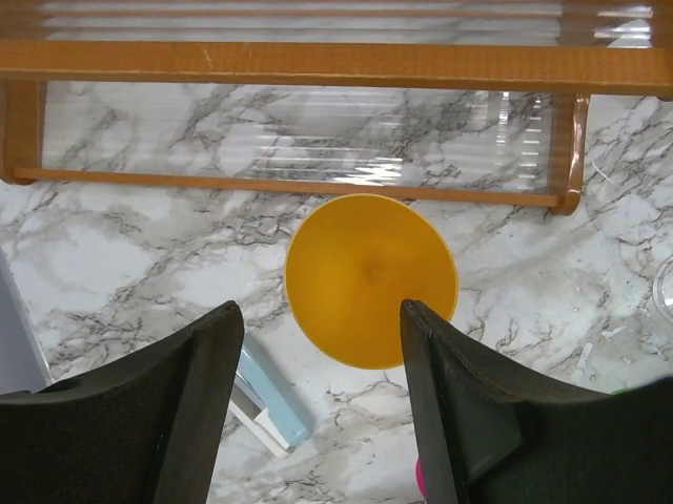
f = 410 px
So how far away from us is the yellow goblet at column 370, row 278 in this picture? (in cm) 30.5 centimeters
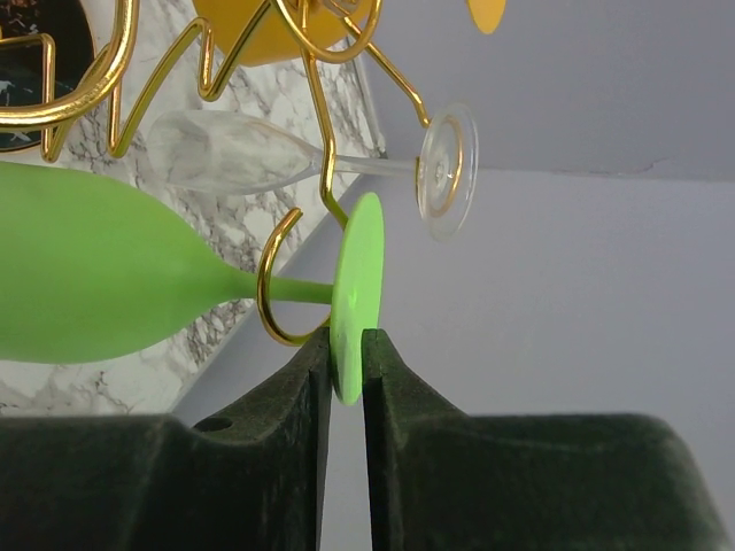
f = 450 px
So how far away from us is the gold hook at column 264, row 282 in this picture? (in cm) 15.0 centimeters
